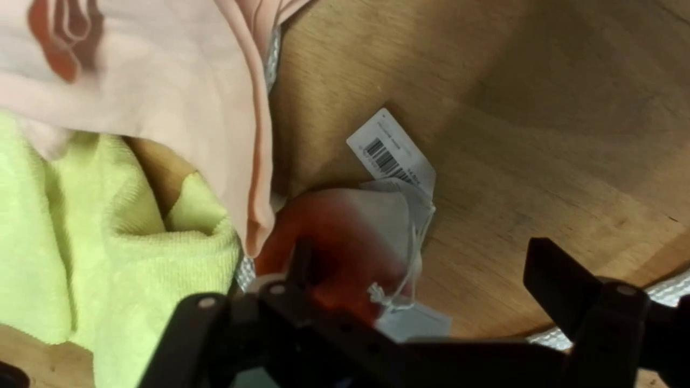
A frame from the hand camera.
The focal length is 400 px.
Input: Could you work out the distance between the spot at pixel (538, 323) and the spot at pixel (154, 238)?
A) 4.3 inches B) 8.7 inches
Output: B)
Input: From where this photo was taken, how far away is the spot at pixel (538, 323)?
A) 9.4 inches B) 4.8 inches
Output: A)
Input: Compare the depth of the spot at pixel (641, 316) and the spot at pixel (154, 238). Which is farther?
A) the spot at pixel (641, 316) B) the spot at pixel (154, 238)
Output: B)
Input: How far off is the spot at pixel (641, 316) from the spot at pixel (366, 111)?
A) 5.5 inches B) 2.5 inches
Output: A)
